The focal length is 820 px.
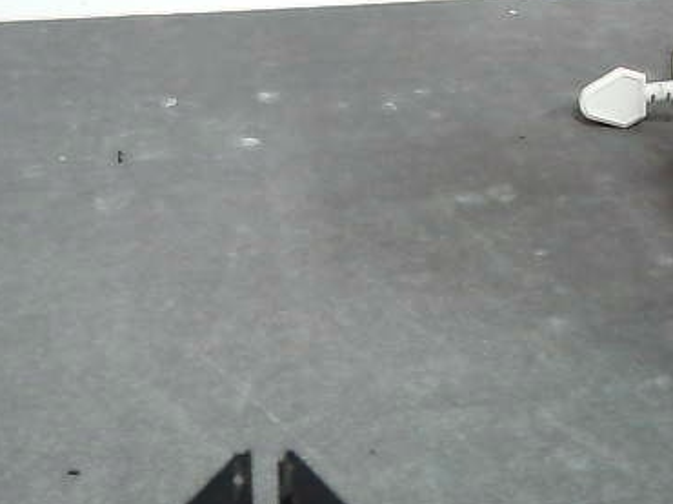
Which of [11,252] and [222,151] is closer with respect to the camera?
[11,252]

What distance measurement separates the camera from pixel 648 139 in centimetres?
50.1

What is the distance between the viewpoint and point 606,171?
0.466 m

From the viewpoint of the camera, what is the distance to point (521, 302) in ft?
1.178

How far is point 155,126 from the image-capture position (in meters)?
0.509

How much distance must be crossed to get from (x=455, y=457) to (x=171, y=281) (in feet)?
0.502

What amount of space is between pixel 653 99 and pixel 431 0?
26.9 centimetres

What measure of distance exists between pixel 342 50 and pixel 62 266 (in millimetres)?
326

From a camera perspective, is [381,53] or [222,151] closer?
[222,151]

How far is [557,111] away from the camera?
0.534m

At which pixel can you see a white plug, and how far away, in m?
[621,97], 0.515 m

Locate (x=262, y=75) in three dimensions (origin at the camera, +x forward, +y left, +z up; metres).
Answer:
(0.584, 0.052, 0.123)

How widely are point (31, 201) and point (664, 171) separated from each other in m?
0.337

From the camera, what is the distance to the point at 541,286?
0.370 metres

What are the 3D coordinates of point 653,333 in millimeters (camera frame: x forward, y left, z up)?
(342, -126, -33)

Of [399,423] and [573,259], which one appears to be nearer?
[399,423]

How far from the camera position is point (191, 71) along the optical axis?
590 mm

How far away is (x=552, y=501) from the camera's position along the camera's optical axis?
26.6cm
